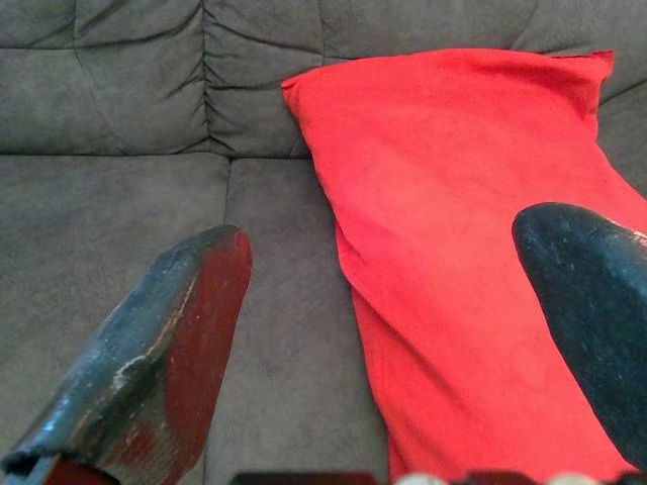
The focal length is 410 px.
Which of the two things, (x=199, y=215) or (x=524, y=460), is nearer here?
(x=524, y=460)

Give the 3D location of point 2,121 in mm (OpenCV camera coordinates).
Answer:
(-366, -126, 465)

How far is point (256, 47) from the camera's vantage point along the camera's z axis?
48.0 cm

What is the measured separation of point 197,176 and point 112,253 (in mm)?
154

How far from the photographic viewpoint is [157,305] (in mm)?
64

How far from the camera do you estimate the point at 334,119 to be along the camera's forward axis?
43.4cm

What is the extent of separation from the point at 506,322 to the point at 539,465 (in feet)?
0.293

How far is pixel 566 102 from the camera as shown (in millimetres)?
500

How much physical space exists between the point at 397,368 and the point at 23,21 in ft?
1.664

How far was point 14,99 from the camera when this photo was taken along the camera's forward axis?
456mm

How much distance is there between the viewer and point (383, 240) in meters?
0.343

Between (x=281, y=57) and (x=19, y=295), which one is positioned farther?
(x=281, y=57)

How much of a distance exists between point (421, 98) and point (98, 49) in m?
0.366

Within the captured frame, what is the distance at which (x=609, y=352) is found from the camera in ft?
0.227

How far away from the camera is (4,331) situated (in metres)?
0.329

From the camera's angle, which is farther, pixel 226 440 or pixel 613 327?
pixel 226 440

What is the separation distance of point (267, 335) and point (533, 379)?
0.705 feet

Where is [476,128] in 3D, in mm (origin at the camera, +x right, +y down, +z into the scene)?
(159, -108, 421)

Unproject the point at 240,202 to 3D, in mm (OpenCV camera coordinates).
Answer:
(-100, -36, 489)

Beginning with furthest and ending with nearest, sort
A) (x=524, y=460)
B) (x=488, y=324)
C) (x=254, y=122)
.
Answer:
(x=254, y=122) > (x=488, y=324) > (x=524, y=460)

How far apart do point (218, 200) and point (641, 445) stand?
46.7cm

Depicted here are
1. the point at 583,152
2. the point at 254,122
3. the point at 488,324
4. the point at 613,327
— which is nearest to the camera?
the point at 613,327

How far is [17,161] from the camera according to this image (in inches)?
18.94
